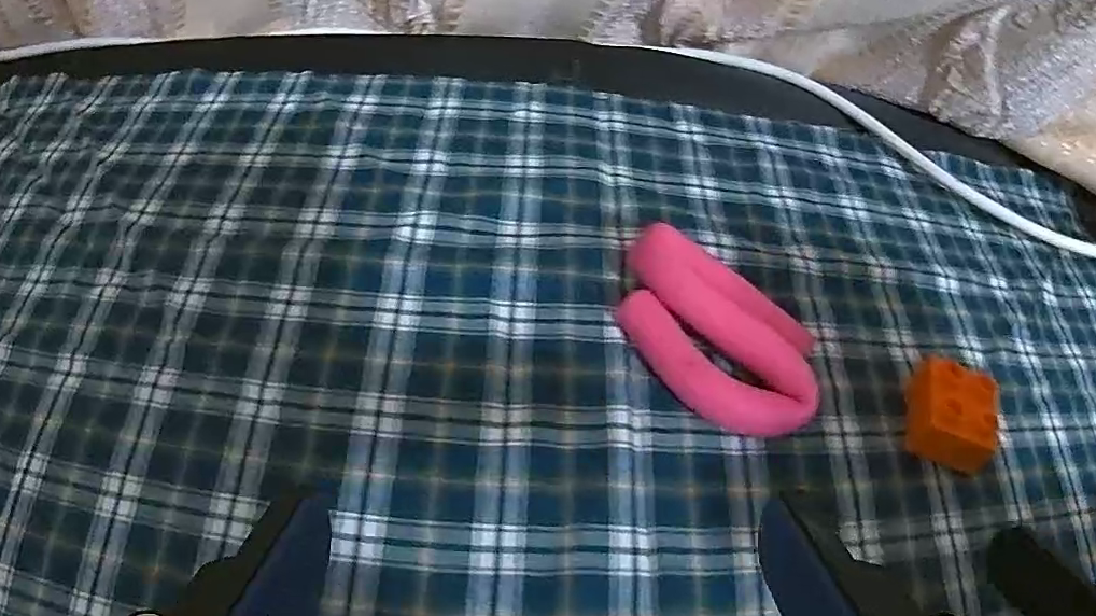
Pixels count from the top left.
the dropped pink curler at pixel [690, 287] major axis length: 7 cm.
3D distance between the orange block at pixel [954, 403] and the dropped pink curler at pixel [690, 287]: 10 cm.
